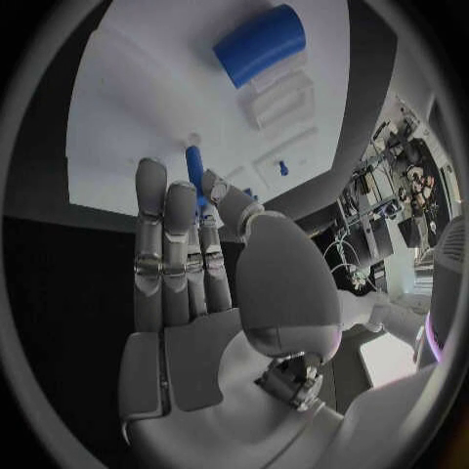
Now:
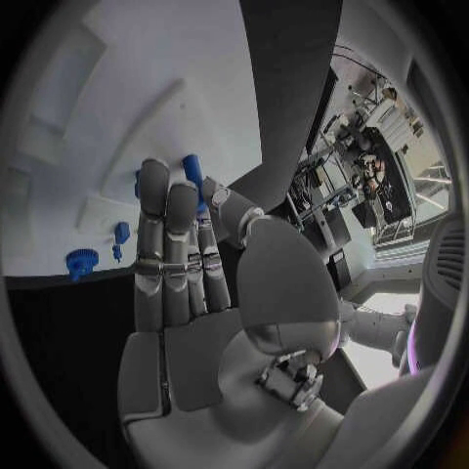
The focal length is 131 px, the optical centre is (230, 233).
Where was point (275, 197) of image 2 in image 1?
[331, 196]
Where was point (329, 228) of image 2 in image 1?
[374, 236]
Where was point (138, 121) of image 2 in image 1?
[296, 136]
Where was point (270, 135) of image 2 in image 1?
[341, 151]
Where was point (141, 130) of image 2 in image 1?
[294, 140]
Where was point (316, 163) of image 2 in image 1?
[365, 170]
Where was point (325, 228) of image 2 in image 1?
[370, 236]
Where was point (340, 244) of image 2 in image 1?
[382, 255]
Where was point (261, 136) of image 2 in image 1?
[336, 152]
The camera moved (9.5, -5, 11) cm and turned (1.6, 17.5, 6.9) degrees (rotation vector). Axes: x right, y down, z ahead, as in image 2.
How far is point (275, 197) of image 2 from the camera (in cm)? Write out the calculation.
In image 1: (331, 196)
Lens distortion: too large to triangulate
Estimated depth ≈ 44.9 cm
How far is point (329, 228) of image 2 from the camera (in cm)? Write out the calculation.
In image 1: (374, 236)
Lens distortion: too large to triangulate
Estimated depth ≈ 104.6 cm
